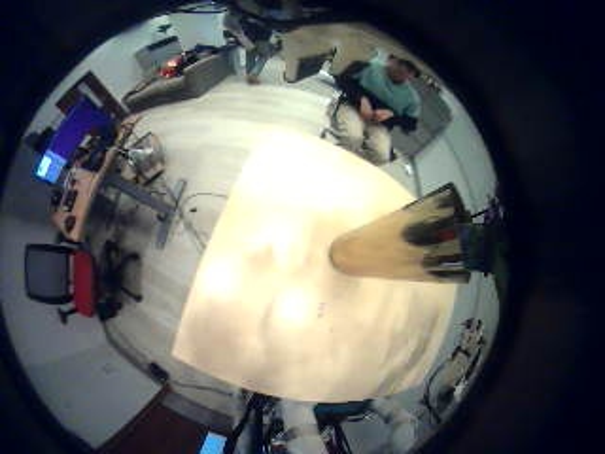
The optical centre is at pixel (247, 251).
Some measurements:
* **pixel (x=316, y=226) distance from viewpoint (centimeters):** 32
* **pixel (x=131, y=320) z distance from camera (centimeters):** 107
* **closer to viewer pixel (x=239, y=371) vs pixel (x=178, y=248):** pixel (x=239, y=371)
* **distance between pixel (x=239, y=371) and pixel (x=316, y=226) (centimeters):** 41
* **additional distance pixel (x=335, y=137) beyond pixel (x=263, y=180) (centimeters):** 78
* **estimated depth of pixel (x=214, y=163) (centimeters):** 121
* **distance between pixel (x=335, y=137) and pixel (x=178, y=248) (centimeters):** 198
